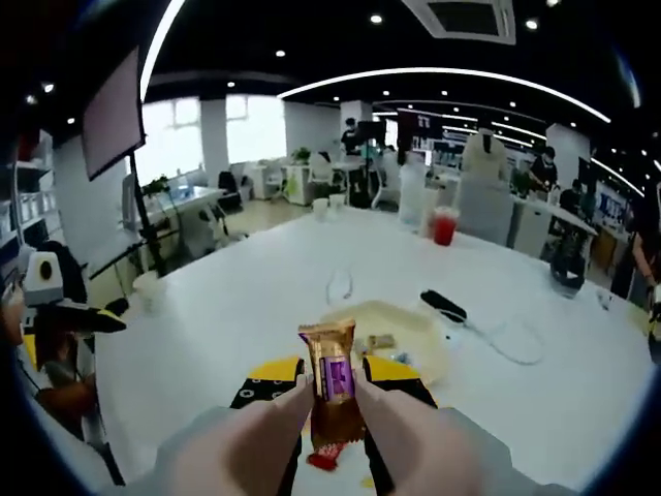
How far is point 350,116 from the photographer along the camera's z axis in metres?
5.382

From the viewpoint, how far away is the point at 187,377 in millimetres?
267

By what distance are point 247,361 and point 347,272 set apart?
0.335m

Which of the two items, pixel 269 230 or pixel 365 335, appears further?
pixel 269 230

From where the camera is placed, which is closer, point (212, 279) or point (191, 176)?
point (212, 279)

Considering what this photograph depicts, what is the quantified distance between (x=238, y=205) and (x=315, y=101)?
5.241 meters

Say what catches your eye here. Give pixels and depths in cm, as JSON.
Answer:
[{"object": "pale tray", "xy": [418, 333], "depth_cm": 35.7}, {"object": "red drink", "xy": [444, 224], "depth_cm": 66.6}]

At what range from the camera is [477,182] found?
116.4cm

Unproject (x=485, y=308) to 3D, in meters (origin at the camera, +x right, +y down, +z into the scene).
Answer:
(0.350, 0.121, 0.408)

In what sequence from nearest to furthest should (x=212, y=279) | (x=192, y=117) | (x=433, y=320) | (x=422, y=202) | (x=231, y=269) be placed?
(x=433, y=320)
(x=212, y=279)
(x=231, y=269)
(x=422, y=202)
(x=192, y=117)

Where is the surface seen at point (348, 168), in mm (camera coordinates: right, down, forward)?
(236, -1470, 3485)

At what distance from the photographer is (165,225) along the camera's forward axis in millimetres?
3029

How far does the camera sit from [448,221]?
2.155 feet

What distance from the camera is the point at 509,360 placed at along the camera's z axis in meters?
0.273

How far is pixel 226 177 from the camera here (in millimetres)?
2151

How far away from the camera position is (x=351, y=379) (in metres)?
0.105

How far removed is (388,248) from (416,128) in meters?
2.394

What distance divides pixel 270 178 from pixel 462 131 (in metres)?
5.859
